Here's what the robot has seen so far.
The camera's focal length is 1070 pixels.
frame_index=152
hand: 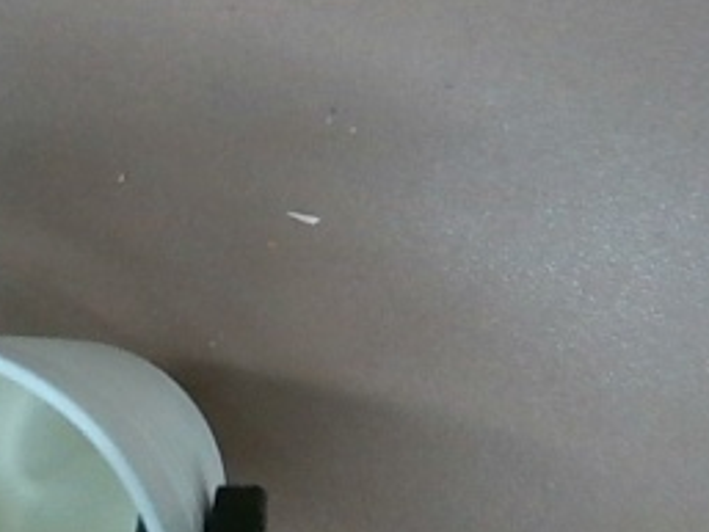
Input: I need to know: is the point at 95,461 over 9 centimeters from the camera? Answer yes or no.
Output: yes
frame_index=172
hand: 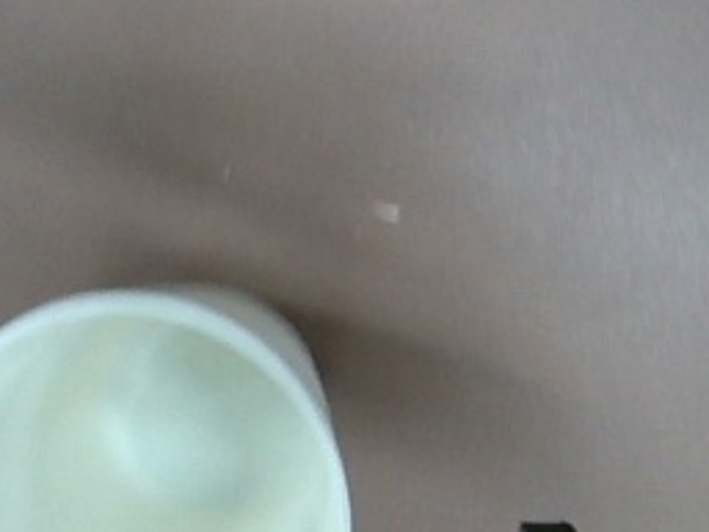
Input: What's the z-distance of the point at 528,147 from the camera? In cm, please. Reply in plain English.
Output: Somewhere near 25.0 centimeters.
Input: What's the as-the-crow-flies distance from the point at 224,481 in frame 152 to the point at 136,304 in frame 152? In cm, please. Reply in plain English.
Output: ~4.0 centimeters
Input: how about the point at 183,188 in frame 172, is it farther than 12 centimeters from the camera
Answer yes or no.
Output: yes
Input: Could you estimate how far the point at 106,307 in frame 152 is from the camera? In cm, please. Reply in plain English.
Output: The depth is 22.0 centimeters.
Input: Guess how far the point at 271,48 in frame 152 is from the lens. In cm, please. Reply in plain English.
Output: Looks like 21.7 centimeters.
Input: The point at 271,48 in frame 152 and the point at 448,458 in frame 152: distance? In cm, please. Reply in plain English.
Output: Around 9.1 centimeters.
